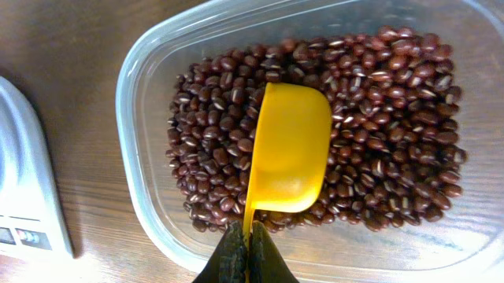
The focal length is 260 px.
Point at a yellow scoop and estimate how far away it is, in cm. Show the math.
Location: (291, 145)
Edges: (252, 163), (324, 173)
Apparent size = sqrt((324 - 252)^2 + (173 - 163)^2) = 73 px
Real size: about 3.1 cm
Distance from the camera = focal length * real size / apparent size = 260 * 3.1 / 73 = 11.0 cm
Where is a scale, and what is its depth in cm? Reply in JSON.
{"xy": [34, 235], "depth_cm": 28.2}
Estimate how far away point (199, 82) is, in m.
0.139
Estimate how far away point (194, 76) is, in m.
0.140
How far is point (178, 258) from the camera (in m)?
0.124
